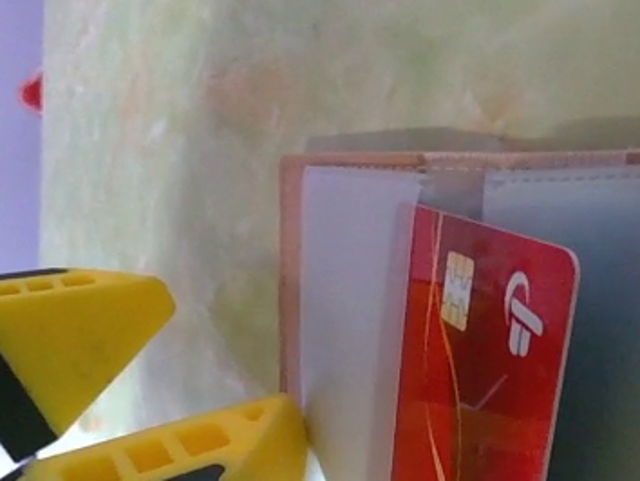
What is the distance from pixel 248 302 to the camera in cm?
21.2

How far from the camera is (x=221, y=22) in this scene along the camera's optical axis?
0.773ft

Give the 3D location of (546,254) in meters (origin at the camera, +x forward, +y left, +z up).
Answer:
(0.086, -0.028, -0.002)

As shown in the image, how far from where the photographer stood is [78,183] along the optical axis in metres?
0.428

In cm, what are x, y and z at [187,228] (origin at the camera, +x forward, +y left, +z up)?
(26.0, 4.8, 0.4)

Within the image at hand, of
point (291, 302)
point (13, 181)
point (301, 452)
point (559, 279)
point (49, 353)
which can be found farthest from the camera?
point (13, 181)

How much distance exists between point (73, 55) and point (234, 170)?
26.8 cm

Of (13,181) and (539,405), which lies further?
(13,181)

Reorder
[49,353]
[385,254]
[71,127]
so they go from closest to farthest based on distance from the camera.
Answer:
[385,254] < [49,353] < [71,127]

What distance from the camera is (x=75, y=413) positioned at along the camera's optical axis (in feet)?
0.799

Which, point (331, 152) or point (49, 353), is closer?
point (331, 152)

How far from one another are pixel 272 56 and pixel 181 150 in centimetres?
7.8

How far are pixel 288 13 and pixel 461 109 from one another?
0.081 m

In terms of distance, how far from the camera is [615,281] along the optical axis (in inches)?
3.69

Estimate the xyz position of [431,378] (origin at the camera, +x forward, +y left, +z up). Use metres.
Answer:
(0.114, -0.018, -0.023)

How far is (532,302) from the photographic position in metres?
0.088

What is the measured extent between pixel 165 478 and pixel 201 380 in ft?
0.369

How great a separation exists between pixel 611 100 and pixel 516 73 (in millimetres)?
21

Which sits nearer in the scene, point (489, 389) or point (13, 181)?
point (489, 389)

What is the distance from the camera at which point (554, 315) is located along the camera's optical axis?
83 millimetres

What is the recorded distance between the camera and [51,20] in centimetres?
51.6

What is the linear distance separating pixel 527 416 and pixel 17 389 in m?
0.193

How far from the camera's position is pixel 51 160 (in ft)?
1.695
